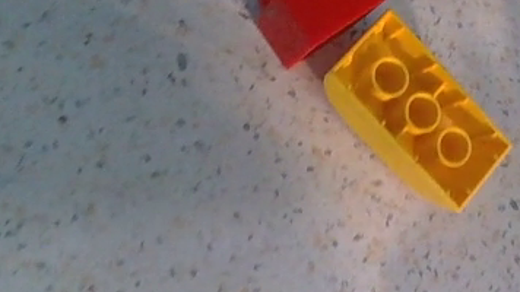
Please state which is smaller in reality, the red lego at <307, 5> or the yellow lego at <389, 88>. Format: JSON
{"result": "red lego"}

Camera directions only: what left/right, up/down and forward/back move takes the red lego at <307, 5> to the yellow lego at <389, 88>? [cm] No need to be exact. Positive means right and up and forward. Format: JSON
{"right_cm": 3, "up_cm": -2, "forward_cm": 2}

